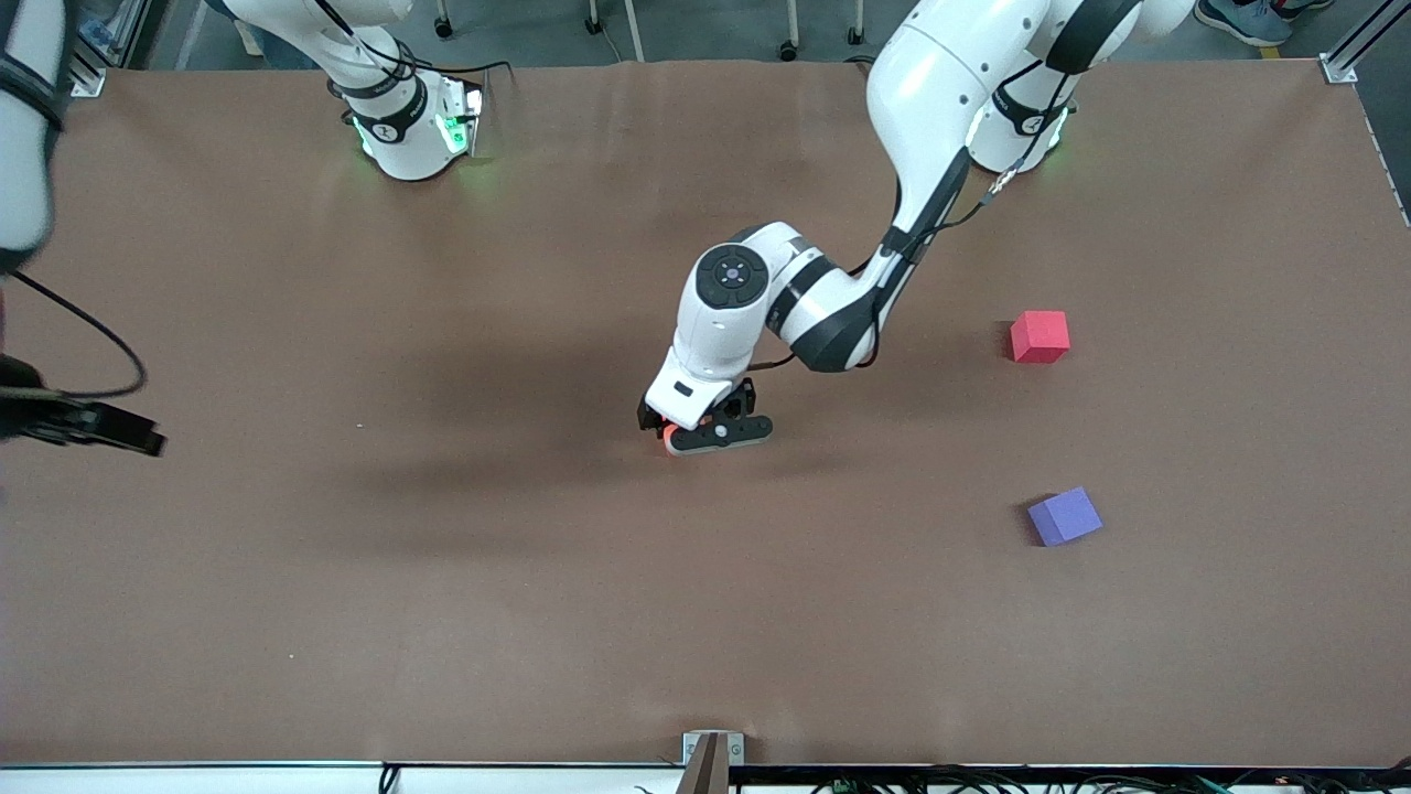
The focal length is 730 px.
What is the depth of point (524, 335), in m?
1.197
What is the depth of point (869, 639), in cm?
101.2
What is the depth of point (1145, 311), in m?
1.177
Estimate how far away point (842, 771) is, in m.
0.963
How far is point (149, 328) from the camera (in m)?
1.197
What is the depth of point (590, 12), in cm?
244.4
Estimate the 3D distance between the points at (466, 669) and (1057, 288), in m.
1.086
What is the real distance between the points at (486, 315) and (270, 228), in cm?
43.3
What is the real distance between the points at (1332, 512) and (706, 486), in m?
0.910
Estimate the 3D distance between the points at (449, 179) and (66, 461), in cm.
73.5
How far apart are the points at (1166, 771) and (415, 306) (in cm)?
128.8
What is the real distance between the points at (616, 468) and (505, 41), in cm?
195.8
